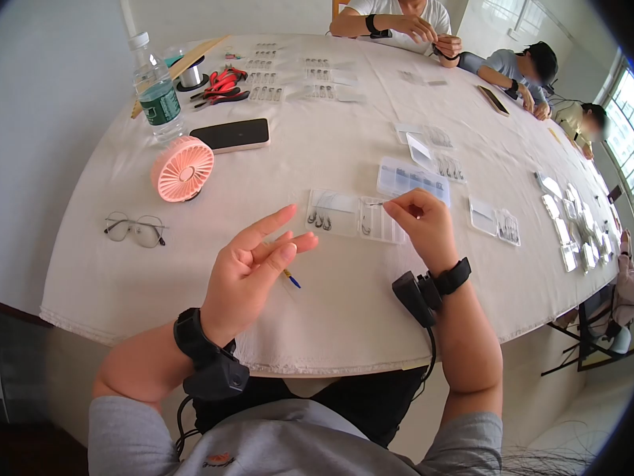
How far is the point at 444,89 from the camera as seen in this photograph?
0.57 m

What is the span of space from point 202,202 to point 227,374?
9.93 inches

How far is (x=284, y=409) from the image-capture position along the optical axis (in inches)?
14.41

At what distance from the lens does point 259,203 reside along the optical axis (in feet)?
1.11

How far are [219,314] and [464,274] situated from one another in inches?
10.52

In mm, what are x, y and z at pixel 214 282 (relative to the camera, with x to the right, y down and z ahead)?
(-88, 39, 195)

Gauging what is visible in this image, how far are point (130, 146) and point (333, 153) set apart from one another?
1.354 ft

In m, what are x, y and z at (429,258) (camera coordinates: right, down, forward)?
(0.133, 0.024, 0.266)

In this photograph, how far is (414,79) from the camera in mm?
564

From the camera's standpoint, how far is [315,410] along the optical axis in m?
0.37

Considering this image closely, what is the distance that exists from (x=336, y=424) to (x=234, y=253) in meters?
0.38

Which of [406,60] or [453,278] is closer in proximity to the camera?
[453,278]

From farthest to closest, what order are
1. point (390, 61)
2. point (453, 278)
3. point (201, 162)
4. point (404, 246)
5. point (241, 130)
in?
1. point (390, 61)
2. point (241, 130)
3. point (404, 246)
4. point (201, 162)
5. point (453, 278)

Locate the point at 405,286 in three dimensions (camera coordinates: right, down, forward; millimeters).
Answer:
(102, 56, 265)

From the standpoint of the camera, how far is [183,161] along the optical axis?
24.9 centimetres

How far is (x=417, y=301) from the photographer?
0.858ft

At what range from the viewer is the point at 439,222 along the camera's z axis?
0.26 m

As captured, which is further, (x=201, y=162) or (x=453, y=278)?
(x=201, y=162)

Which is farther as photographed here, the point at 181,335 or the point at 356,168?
the point at 356,168

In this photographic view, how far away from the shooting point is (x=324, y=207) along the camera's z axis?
1.135 feet

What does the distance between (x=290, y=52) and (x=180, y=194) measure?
560 mm

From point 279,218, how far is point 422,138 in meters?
0.40

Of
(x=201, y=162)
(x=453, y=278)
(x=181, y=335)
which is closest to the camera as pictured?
(x=181, y=335)
